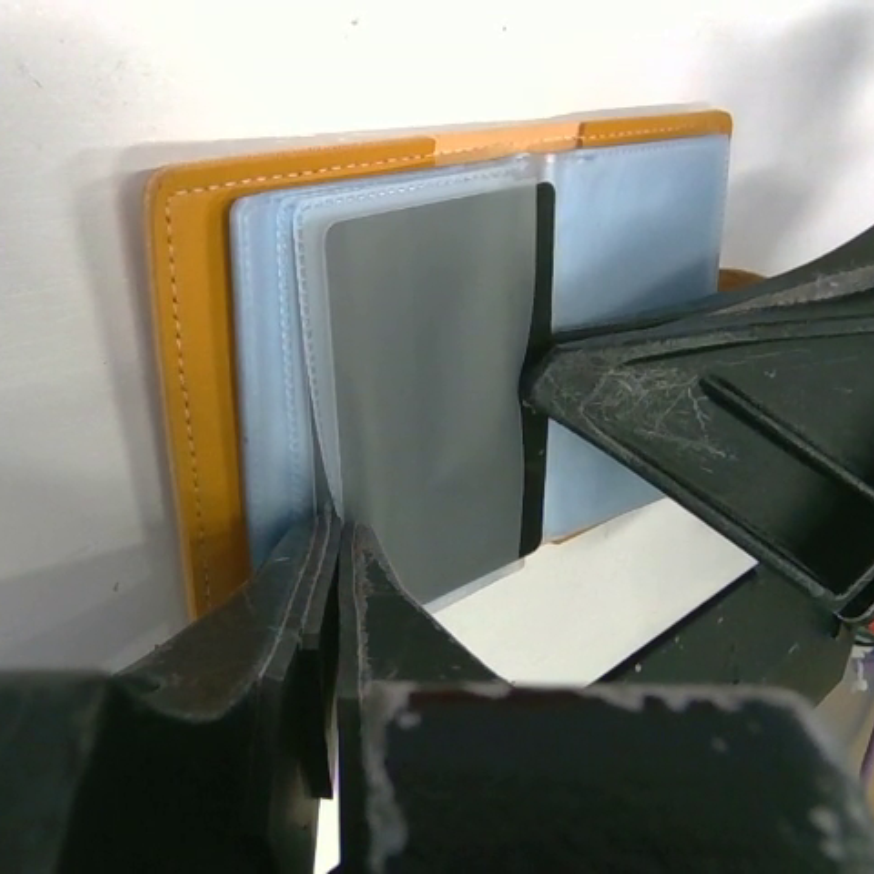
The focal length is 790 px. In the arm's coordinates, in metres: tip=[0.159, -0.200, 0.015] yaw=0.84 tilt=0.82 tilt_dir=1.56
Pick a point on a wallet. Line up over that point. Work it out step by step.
Wallet: pixel (357, 304)
Where the gripper would land: (310, 514)
Gap right in the picture ≈ 0.007 m
Gap up in the picture ≈ 0.042 m
Picture right, in the arm's axes = (cos(yaw), sin(yaw)) = (cos(0.84), sin(0.84)) = (0.667, 0.745)
Picture up, in the arm's axes = (-sin(yaw), cos(yaw)) = (-0.745, 0.667)
Move = gap right × picture right + gap up × picture up = 0.007 × (0.667, 0.745) + 0.042 × (-0.745, 0.667) = (-0.027, 0.033) m
Target = tip + move = (0.159, -0.200) + (-0.027, 0.033) = (0.132, -0.167) m
Length of the move = √((-0.027)² + 0.033²) = 0.043 m
Lined up before moving (within 0.02 m)? 0.043 ≥ 0.02, so no
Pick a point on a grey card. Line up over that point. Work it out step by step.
Grey card: pixel (432, 264)
Where the gripper would land: (310, 514)
Gap right in the picture ≈ 0.023 m
Gap up in the picture ≈ 0.048 m
Picture right, in the arm's axes = (cos(yaw), sin(yaw)) = (cos(0.84), sin(0.84)) = (0.667, 0.745)
Picture up, in the arm's axes = (-sin(yaw), cos(yaw)) = (-0.745, 0.667)
Move = gap right × picture right + gap up × picture up = 0.023 × (0.667, 0.745) + 0.048 × (-0.745, 0.667) = (-0.020, 0.049) m
Target = tip + move = (0.159, -0.200) + (-0.020, 0.049) = (0.139, -0.151) m
Length of the move = √((-0.020)² + 0.049²) = 0.053 m
Lined up before moving (within 0.02 m)? 0.053 ≥ 0.02, so no
